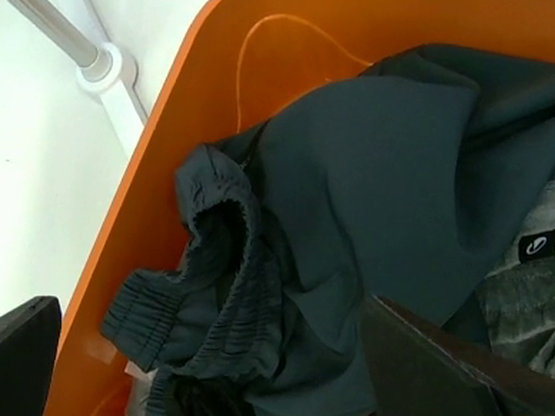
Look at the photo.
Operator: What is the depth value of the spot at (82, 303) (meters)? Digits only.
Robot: 0.33
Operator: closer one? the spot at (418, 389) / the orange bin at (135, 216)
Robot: spot at (418, 389)
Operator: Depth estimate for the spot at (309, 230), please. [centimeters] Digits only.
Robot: 31
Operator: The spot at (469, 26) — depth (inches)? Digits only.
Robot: 15
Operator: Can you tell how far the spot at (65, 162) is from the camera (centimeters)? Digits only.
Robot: 56
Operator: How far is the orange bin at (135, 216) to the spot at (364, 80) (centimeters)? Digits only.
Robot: 16
